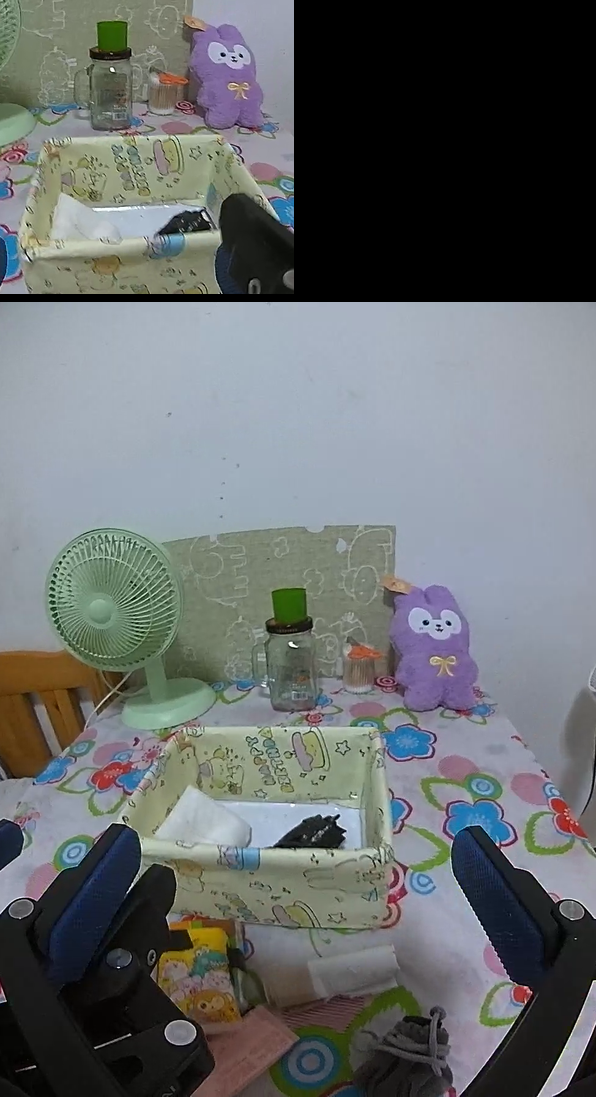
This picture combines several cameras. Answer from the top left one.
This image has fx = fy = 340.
Q: Along the viewing direction, how far away is the white cloth at (x=86, y=225)?
[A] 18.9 centimetres [B] 12.2 centimetres [C] 29.2 centimetres [D] 45.3 centimetres
A: [C]
Q: Q: distance between the pale yellow cartoon-print fabric box at (x=133, y=279) and the cotton swab holder at (x=165, y=91)?
[A] 9.4 centimetres [B] 98.0 centimetres [C] 20.5 centimetres [D] 44.8 centimetres
A: [D]
Q: Between the purple plush rabbit at (x=228, y=80) and the white cloth at (x=86, y=225), what's the distance?
[A] 41.6 centimetres [B] 86.3 centimetres [C] 28.9 centimetres [D] 59.9 centimetres
A: [A]
Q: Tell me the distance from the viewpoint to the cotton swab holder at (x=165, y=91).
[A] 111.9 centimetres [B] 197.9 centimetres [C] 63.3 centimetres
A: [C]
Q: hey which is further back, the green lid at (x=113, y=36) or the pale yellow cartoon-print fabric box at (x=133, y=279)
[A] the pale yellow cartoon-print fabric box [B] the green lid
A: [B]
